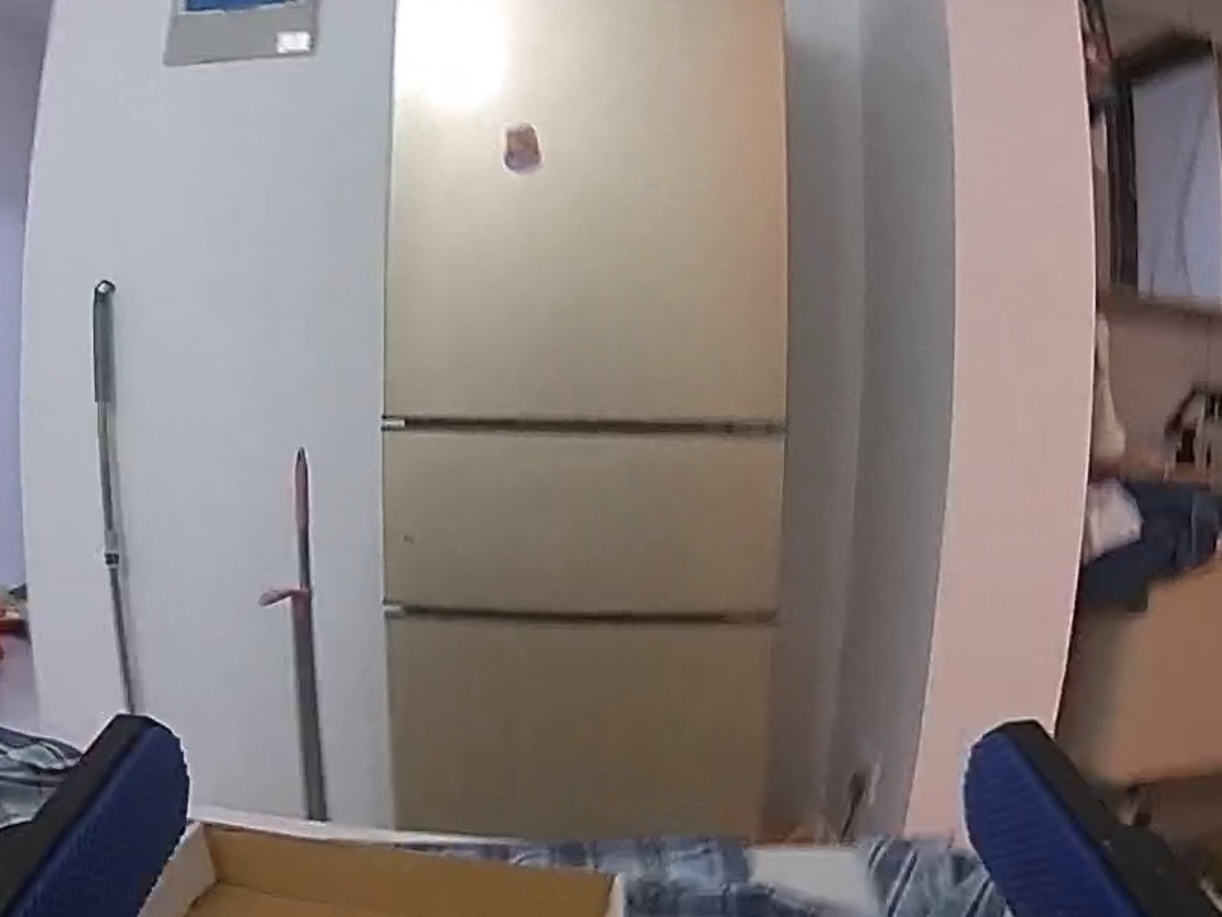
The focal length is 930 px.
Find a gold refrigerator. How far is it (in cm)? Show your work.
Position in the image: (586, 405)
Edge pixels: (387, 340), (785, 345)
Size in pixels = sqrt((785 - 387)**2 + (345 - 340)**2) = 398 px
True size ~ 51.2 cm
Depth = focal length * true size / size in pixels = 930 * 51.2 / 398 = 119.6 cm
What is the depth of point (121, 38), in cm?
163.8
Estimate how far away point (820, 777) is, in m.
1.744
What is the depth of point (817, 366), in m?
1.682
